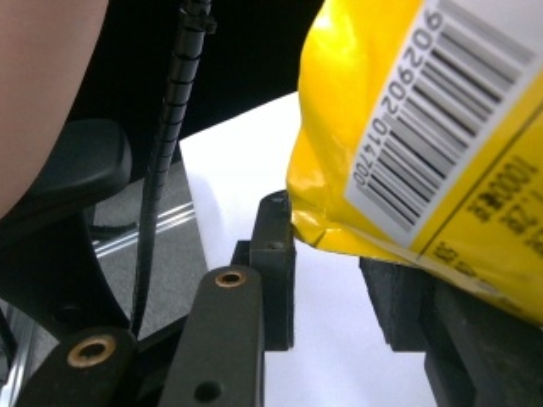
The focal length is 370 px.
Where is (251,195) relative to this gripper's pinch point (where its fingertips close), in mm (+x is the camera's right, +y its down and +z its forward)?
(-33, -13, 195)

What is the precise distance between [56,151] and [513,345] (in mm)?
281

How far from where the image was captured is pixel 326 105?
0.064m

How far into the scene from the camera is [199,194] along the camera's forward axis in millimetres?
323

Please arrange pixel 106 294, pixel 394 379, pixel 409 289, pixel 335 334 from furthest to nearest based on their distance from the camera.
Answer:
pixel 106 294
pixel 335 334
pixel 394 379
pixel 409 289

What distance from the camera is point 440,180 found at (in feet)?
0.173

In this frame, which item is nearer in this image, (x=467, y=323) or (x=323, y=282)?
(x=467, y=323)

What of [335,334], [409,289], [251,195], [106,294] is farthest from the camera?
[106,294]

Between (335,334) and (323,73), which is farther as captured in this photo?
(335,334)

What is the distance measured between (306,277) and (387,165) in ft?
0.644

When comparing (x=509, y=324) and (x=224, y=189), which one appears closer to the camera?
(x=509, y=324)

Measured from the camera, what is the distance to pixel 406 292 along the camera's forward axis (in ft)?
0.261

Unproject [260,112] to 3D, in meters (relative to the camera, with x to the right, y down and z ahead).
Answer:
(-0.011, -0.092, 0.375)

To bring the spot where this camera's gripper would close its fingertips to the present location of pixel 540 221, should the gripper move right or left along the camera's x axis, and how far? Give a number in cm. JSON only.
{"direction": "right", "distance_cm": 2.2}

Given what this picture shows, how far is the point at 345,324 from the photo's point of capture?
219 mm

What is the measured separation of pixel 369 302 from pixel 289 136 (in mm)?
176

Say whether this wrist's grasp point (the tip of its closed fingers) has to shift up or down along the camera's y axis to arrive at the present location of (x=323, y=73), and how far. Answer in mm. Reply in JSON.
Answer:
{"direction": "up", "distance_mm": 29}

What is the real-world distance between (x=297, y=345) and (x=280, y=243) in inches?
6.23

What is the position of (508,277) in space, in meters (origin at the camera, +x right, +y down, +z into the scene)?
(0.044, 0.014, 0.065)

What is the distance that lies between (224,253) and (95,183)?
9.7 centimetres

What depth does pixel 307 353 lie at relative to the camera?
0.215 metres

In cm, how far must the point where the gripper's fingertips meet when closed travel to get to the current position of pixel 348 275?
13.7

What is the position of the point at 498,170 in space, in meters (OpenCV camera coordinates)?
(0.030, -0.004, 0.047)

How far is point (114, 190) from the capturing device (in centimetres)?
24.8

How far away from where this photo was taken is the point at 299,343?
221mm

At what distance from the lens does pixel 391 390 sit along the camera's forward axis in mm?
189

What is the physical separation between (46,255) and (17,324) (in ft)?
3.308
